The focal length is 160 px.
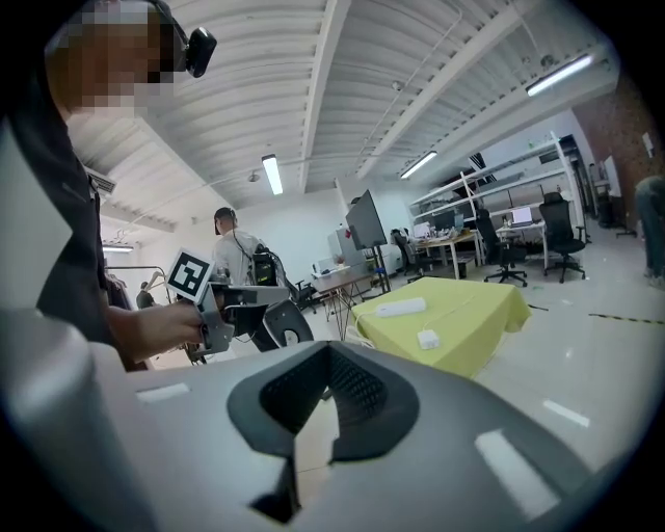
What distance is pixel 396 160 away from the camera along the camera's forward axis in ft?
10.819

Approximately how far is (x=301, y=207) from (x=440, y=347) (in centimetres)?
368.7

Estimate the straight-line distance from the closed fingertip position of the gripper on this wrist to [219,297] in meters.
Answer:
0.188

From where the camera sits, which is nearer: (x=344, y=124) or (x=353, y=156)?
(x=344, y=124)

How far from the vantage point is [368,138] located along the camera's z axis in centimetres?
229.5

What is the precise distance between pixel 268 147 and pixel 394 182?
139.72 inches

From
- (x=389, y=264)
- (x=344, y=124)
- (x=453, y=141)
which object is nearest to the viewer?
(x=344, y=124)

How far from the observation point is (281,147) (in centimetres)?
199.6

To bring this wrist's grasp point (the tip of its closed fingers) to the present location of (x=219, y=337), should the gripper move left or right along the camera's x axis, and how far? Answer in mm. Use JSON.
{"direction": "left", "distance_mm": 162}

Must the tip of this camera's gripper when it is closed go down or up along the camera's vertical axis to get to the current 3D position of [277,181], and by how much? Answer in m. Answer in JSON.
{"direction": "up", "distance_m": 1.404}

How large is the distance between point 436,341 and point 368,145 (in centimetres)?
332.6

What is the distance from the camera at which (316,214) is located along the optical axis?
11.848ft

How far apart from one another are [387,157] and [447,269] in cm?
286.3

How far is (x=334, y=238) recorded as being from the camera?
130.01 inches

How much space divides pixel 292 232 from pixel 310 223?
1.489 ft

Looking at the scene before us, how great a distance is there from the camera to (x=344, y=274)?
209.6 cm

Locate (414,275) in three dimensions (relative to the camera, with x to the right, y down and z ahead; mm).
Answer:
(1944, 295, 3499)

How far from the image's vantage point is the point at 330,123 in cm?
178.5

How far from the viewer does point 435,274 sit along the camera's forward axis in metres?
2.968

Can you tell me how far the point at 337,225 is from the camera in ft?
12.188

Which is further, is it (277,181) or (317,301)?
(317,301)

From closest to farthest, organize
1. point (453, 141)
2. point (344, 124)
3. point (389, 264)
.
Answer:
point (344, 124), point (453, 141), point (389, 264)

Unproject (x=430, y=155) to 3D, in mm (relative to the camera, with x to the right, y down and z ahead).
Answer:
(1925, -2128, 2426)

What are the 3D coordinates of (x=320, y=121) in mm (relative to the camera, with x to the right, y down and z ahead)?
(-164, -1937, 1696)

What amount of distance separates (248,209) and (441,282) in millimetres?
3802

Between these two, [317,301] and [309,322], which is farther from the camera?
[317,301]

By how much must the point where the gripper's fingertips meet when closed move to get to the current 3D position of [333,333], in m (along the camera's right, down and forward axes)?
(0.012, 0.939, 2.023)
